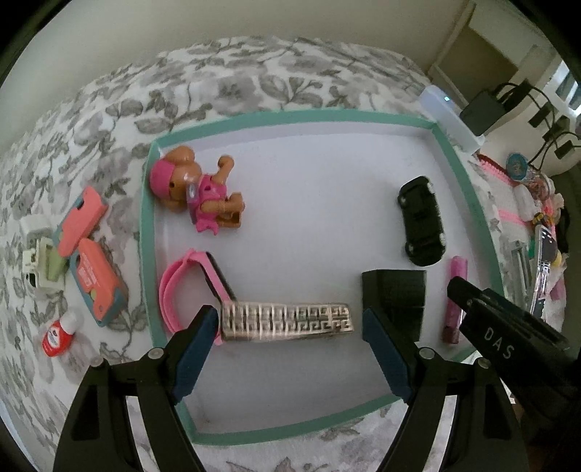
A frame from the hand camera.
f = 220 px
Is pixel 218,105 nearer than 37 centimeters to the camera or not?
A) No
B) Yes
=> B) Yes
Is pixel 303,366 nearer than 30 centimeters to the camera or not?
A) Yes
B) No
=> A) Yes
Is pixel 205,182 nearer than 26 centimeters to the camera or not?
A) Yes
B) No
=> A) Yes
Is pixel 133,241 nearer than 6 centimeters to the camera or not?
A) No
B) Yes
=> A) No
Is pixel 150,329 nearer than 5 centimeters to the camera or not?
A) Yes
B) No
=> B) No
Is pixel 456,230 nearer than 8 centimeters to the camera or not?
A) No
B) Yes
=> A) No
